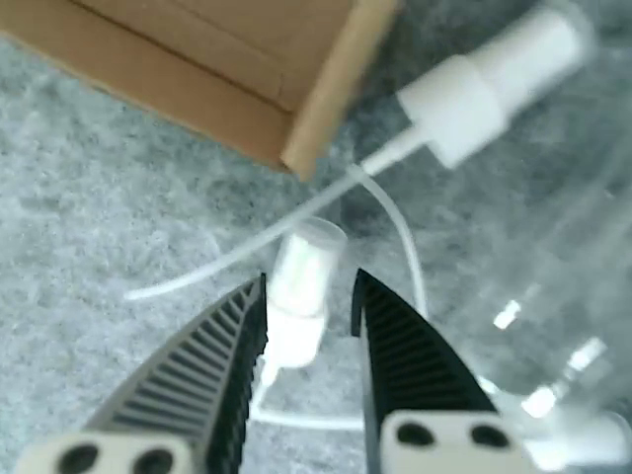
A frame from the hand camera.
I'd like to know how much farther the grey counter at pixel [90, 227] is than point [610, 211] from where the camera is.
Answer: The gap is 28mm.
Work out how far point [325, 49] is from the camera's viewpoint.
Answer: Approximately 131mm.
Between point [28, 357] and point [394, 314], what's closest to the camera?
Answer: Point [394, 314] sits closer.
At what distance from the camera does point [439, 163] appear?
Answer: About 140mm.
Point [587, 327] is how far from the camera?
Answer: Approximately 157mm.
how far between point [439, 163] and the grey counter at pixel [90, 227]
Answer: Around 129mm.
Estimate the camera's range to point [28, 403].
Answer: 202mm.
